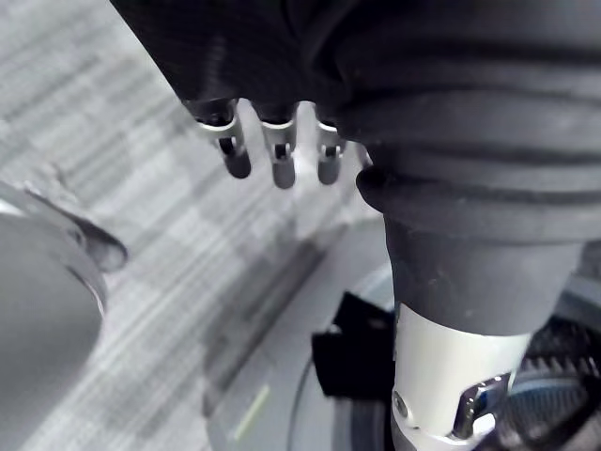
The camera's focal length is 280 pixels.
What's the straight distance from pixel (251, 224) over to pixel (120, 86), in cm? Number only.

34

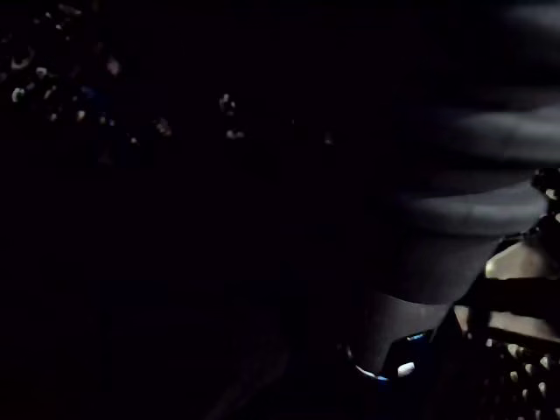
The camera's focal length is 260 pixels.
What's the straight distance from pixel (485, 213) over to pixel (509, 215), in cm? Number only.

1

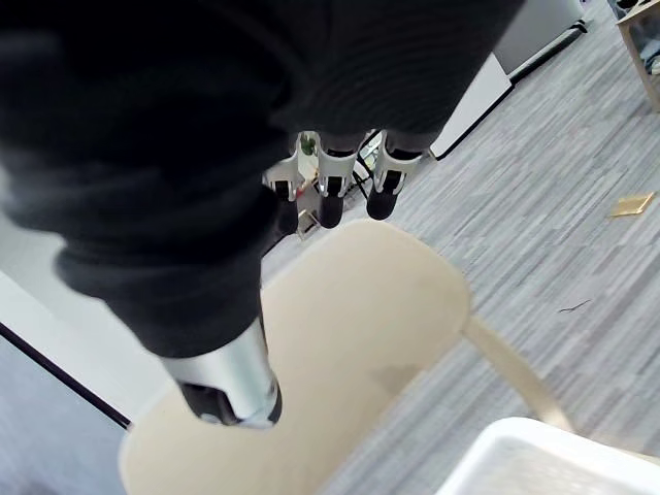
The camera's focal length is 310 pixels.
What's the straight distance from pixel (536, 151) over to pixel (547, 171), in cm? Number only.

31

